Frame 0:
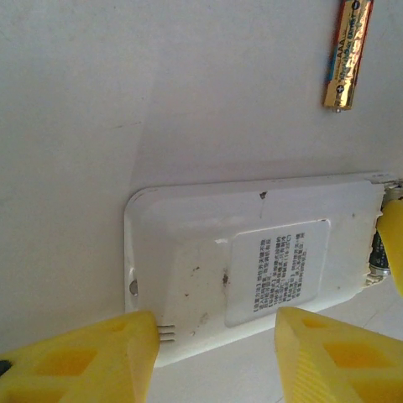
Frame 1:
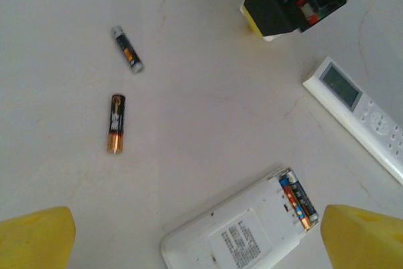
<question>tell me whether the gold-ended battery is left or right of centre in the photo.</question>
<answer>left</answer>
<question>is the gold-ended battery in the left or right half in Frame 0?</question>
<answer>right</answer>
